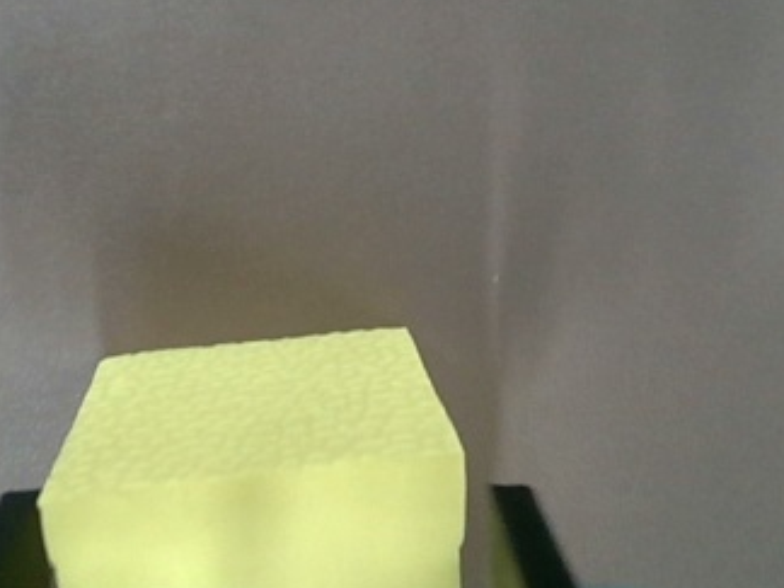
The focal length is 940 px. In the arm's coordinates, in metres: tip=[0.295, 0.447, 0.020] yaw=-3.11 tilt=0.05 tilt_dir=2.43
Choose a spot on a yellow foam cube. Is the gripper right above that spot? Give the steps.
Yellow foam cube: at (252, 502)
Going straight down, the gripper lands at: (267, 519)
Offset right in the picture ≈ -0.001 m
Offset up in the picture ≈ 0.023 m
Picture right, in the arm's axes = (cos(yaw), sin(yaw)) = (cos(-3.11), sin(-3.11)) = (-1.000, -0.032)
Picture up, in the arm's axes = (-sin(yaw), cos(yaw)) = (0.032, -1.000)
Move = offset right · picture right + offset up · picture up = -0.001 · (-1.000, -0.032) + 0.023 · (0.032, -1.000) = (0.002, -0.023) m
New position = tip + move = (0.295, 0.447) + (0.002, -0.023) = (0.297, 0.424) m
Distance to move = √(0.002² + (-0.023)²) = 0.023 m
Lined up (within 0.02 m)? 0.023 ≥ 0.02, so no
